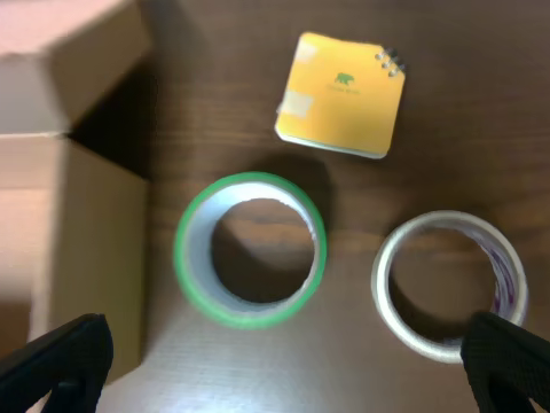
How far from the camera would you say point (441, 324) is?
24.1cm

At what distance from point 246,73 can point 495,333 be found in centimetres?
24.9

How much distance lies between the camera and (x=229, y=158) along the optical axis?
10.73 inches

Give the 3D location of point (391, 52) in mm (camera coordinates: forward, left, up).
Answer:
(271, -86, 114)

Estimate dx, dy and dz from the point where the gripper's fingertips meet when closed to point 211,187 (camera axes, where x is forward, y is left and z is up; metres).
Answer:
(0.125, 0.039, 0.046)

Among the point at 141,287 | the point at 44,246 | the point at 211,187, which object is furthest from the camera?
the point at 141,287

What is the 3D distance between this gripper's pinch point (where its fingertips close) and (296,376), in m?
0.170

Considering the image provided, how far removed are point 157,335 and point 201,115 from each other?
16.1 cm

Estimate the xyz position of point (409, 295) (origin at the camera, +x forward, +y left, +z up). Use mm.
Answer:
(245, -90, -59)

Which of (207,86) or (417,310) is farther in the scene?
(207,86)

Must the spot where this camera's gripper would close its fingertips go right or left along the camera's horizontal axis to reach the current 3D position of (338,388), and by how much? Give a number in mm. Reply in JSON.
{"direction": "right", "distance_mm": 39}

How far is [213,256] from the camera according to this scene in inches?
10.36

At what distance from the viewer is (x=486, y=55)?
0.264 m

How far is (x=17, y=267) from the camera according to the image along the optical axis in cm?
27.6

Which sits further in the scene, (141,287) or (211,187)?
(141,287)

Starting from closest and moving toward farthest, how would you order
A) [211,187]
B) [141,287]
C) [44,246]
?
[44,246], [211,187], [141,287]

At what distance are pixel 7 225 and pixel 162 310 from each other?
13.7cm

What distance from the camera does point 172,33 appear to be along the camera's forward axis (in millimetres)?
293

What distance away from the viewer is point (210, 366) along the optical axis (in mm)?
252

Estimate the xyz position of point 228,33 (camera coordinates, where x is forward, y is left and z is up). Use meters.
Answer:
(0.288, 0.036, 0.134)

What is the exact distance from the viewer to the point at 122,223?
9.48 inches

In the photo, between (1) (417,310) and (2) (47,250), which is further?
(1) (417,310)

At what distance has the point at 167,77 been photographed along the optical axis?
28.8 centimetres

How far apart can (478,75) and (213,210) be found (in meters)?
0.211

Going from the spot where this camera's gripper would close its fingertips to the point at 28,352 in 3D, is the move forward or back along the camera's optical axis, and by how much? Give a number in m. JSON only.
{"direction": "back", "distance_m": 0.023}

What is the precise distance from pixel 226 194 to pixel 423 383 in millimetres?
175

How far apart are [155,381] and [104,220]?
0.117m
